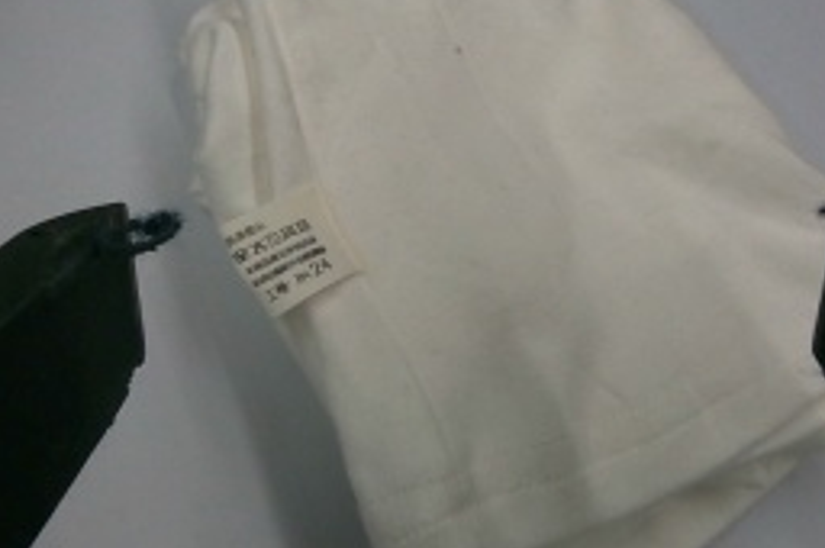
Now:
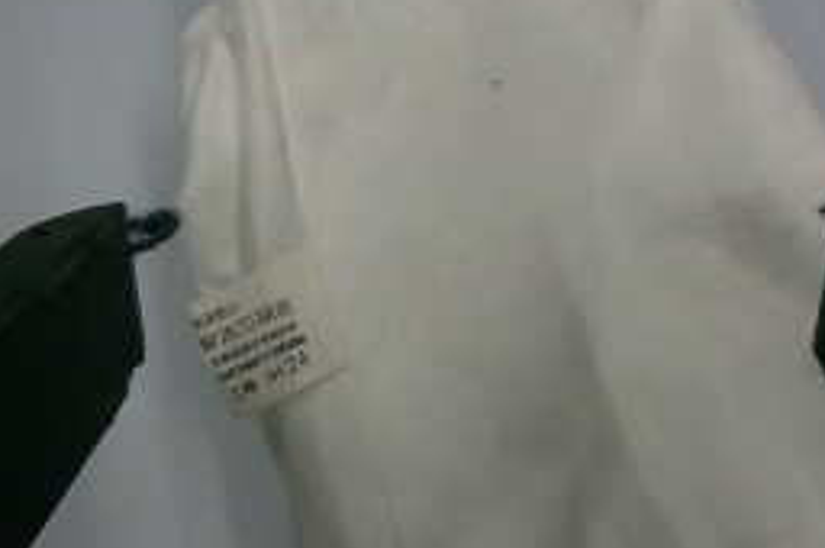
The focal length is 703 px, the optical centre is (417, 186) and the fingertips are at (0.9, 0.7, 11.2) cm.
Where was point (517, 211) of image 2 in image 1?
[489, 143]
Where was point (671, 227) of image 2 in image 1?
[619, 152]
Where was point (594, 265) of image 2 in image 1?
[559, 184]
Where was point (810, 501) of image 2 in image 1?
[766, 355]
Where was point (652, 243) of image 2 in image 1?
[604, 166]
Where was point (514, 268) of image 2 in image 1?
[493, 185]
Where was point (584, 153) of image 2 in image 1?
[538, 101]
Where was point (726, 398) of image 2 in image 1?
[685, 280]
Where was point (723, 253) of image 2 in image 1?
[664, 170]
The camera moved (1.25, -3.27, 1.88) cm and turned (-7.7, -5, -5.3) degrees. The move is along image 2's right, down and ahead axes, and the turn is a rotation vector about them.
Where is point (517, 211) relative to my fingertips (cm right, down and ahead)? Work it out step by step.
Match in image 1: (489, 143)
Lens distortion: small
Without the rotation = (489, 143) rotated by (7.7, 5, 5.3) degrees = (562, 56)
Shift in y = 56 - 211 = -155 px
Pixels from centre = 56 - 186 = -130 px
Depth = (focal length · move down - pixels from centre · move ahead) / shift = (703 · (-3.27) - (-130) · 1.88) / (-155) = (-2298.81 - (-244.4)) / (-155) = -2054.41 / (-155) = 13.3 cm
Right of the camera = (x - centre x) · depth / focal length = (517 - 417) · 13.3 / 703 = 1.9 cm
Down from the camera = (y - centre y) · depth / focal length = (211 - 186) · 13.3 / 703 = 0.5 cm
From the fingertips = (right, down, depth) - fingertips = (1.9, 0.5, 13.3) - (0.9, 0.7, 11.2) = (1.0, -0.2, 2.1) cm
Would closing now pinch that exact spot? no
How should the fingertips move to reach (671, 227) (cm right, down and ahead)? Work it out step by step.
Match in image 1: (619, 152)
Lens distortion: small
Without the rotation = (619, 152) rotated by (7.7, 5, 5.3) degrees = (698, 76)
Shift in y = 76 - 227 = -151 px
Pixels from centre = 76 - 186 = -110 px
Depth = (focal length · move down - pixels from centre · move ahead) / shift = (703 · (-3.27) - (-110) · 1.88) / (-151) = (-2298.81 - (-206.8)) / (-151) = -2092.01 / (-151) = 13.9 cm
Right of the camera = (x - centre x) · depth / focal length = (671 - 417) · 13.9 / 703 = 5.0 cm
Down from the camera = (y - centre y) · depth / focal length = (227 - 186) · 13.9 / 703 = 0.8 cm
From the fingertips = (right, down, depth) - fingertips = (5.0, 0.8, 13.9) - (0.9, 0.7, 11.2) = (4.1, 0.1, 2.7) cm
Would closing now pinch that exact spot? no
